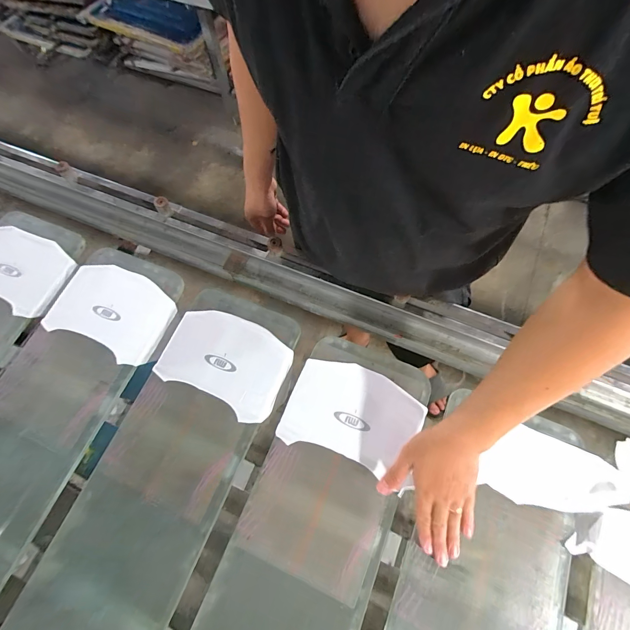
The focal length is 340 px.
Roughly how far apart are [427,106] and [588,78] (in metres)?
0.077

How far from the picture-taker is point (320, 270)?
59.9 centimetres

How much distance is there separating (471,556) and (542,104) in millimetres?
518

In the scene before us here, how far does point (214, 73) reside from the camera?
5.382 feet

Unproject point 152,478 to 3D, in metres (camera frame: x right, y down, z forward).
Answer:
(-0.238, 0.239, 0.491)

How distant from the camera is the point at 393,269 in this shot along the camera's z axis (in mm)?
385

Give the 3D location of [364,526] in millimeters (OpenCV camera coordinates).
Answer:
(68, 292, 464)

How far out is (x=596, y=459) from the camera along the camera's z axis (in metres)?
0.480

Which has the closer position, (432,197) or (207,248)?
(432,197)

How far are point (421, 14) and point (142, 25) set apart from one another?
2.130 meters

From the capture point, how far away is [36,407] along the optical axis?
0.527 metres

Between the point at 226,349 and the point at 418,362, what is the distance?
1.803 feet

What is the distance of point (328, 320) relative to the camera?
1.401m

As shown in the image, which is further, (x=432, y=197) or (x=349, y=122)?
(x=432, y=197)

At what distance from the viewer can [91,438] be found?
1.708 feet

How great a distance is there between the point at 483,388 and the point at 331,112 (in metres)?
0.329

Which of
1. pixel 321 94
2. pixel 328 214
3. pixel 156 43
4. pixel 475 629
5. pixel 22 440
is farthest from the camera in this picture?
pixel 156 43

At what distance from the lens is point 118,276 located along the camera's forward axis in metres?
0.632

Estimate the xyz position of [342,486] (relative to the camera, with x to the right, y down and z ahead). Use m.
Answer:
(0.039, 0.246, 0.481)

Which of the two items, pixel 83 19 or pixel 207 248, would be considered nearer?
pixel 207 248

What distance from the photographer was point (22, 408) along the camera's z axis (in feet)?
1.731

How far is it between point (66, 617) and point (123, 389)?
0.292 meters

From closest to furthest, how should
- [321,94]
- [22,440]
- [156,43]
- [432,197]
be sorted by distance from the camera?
[321,94]
[432,197]
[22,440]
[156,43]
